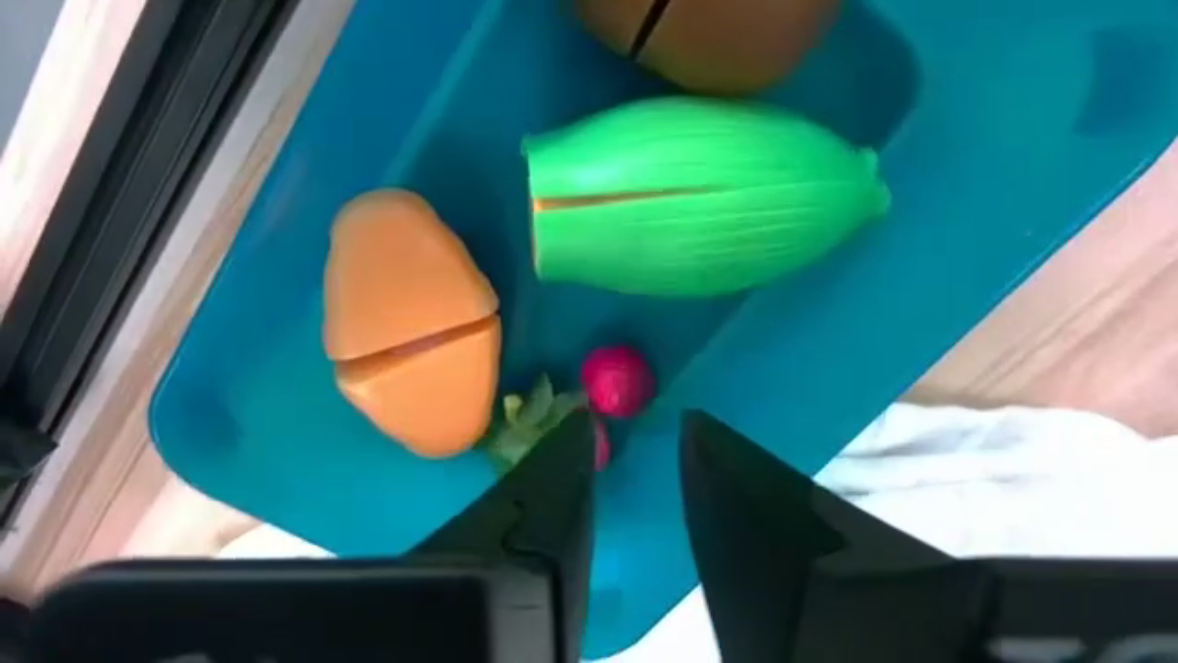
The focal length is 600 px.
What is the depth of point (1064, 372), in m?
0.202
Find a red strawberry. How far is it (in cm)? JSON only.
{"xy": [617, 376], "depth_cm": 18.4}
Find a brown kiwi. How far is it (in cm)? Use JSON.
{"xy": [700, 37], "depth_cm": 11.9}
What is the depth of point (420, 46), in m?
0.137
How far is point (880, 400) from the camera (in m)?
0.128
